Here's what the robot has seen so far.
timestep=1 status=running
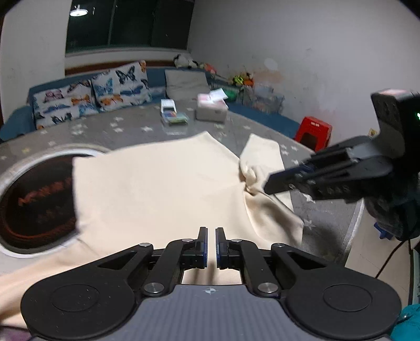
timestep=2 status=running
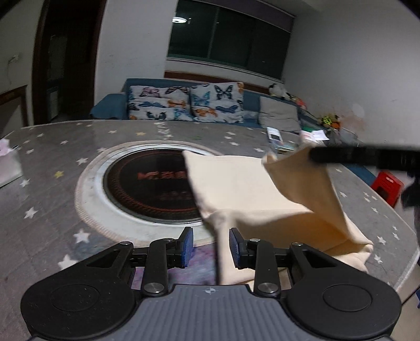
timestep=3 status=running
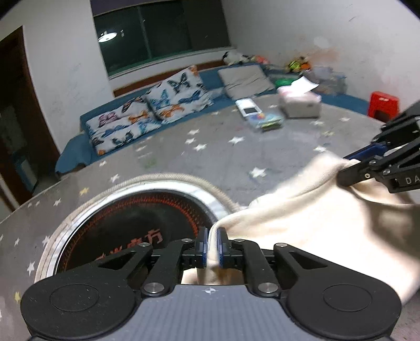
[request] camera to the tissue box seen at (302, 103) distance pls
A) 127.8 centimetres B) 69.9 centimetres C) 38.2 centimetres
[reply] C) 38.2 centimetres
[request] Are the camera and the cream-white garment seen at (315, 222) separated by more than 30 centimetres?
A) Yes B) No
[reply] B) No
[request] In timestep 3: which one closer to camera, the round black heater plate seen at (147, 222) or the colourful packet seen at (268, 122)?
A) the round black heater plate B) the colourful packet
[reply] A) the round black heater plate
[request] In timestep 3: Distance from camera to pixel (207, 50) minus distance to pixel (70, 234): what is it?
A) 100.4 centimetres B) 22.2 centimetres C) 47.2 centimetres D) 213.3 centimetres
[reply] D) 213.3 centimetres
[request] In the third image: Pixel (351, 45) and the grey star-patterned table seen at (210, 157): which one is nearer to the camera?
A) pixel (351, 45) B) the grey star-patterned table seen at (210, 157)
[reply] B) the grey star-patterned table seen at (210, 157)
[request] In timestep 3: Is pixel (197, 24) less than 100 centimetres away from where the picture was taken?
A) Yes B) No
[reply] B) No
